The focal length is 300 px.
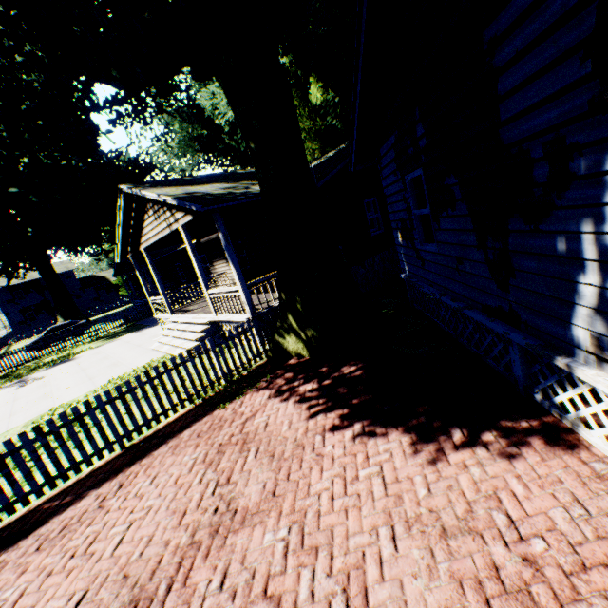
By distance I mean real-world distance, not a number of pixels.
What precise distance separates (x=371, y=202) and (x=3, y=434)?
21.4 meters

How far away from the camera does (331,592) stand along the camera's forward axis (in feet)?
9.02

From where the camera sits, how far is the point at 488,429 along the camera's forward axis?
3957 mm

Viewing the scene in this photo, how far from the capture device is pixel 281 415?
5.70 meters

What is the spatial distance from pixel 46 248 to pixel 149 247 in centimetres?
2935

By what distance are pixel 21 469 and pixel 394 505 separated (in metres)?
6.17

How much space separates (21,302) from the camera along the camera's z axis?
4591cm

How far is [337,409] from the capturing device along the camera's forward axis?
211 inches

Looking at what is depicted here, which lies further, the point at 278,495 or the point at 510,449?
the point at 278,495

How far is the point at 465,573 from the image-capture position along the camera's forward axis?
2.59 meters

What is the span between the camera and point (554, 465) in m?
3.26

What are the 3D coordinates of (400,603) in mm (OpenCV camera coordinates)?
(801, 2490, 2525)

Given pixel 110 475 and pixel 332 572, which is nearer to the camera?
pixel 332 572

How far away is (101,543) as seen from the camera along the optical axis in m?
4.07

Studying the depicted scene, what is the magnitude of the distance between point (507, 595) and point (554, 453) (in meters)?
1.67

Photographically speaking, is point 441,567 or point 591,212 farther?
point 441,567

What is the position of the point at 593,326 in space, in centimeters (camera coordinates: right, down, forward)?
(267, 21, 280)

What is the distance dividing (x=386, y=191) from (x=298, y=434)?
21.8 ft

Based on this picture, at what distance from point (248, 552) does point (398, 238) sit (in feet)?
24.9

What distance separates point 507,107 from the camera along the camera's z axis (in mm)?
3074

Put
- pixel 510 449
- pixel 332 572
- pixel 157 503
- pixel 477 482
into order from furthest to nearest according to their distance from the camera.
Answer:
pixel 157 503 → pixel 510 449 → pixel 477 482 → pixel 332 572

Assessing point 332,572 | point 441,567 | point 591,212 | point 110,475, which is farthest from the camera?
point 110,475

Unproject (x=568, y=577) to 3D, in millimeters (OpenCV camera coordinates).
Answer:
(2065, 2132, 2373)
